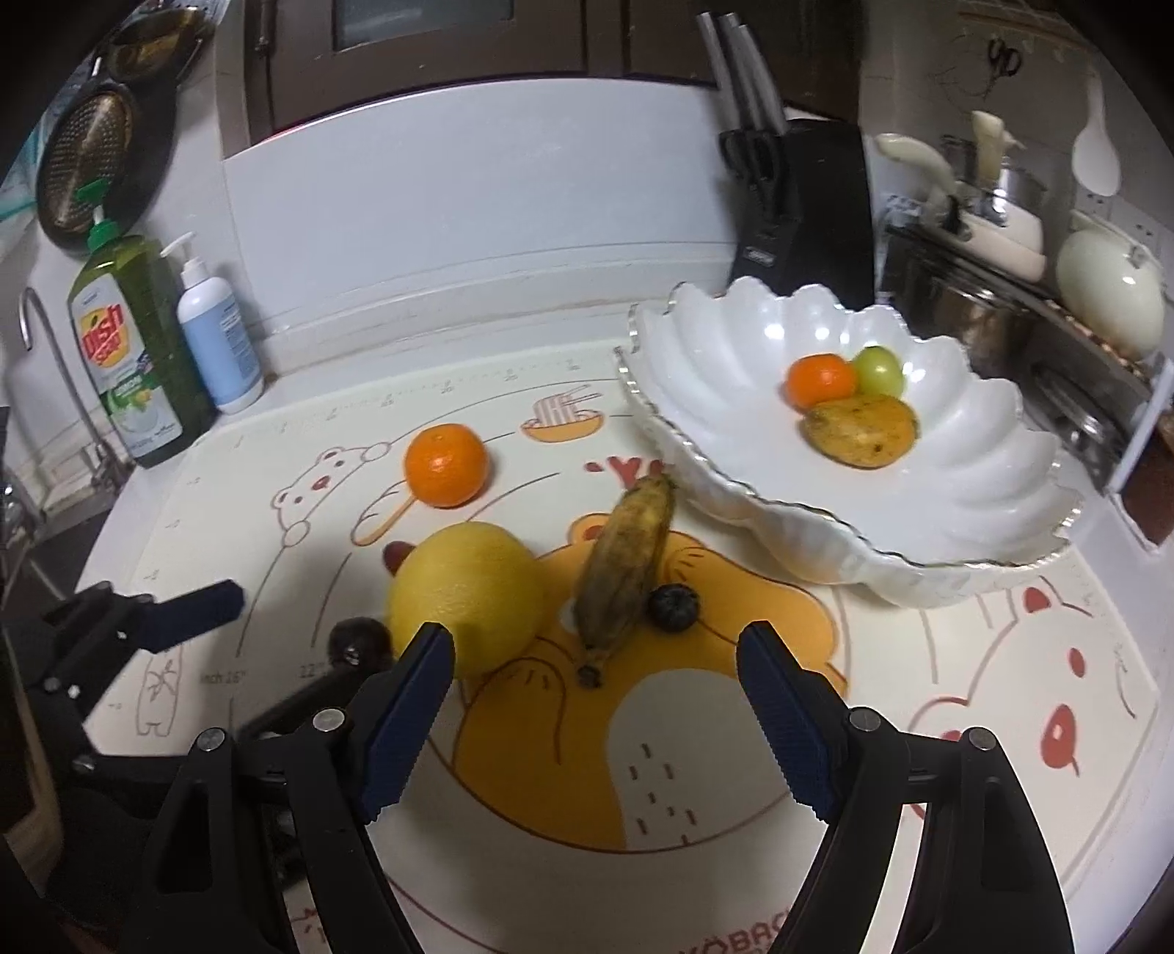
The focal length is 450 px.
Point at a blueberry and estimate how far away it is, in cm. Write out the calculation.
Position in the image: (672, 606)
Opposite edges: (646, 608), (700, 608)
Size in pixels = 700 − 646 = 54 px
True size ≈ 2.2 cm
Distance = focal length × true size / size in pixels = 450 × 2.2 / 54 = 18.3 cm
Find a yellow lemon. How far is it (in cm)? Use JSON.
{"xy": [467, 596], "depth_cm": 14.1}
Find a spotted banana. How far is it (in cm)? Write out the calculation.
Position in the image: (626, 566)
Opposite edges: (585, 558), (655, 588)
Size in pixels = √((655 − 585)² + (588 − 558)²) = 76 px
True size ≈ 3.0 cm
Distance = focal length × true size / size in pixels = 450 × 3.0 / 76 = 17.8 cm
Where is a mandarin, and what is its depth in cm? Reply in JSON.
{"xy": [446, 464], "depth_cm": 21.7}
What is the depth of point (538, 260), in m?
0.402
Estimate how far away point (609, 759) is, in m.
0.144
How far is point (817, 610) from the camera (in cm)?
18.4
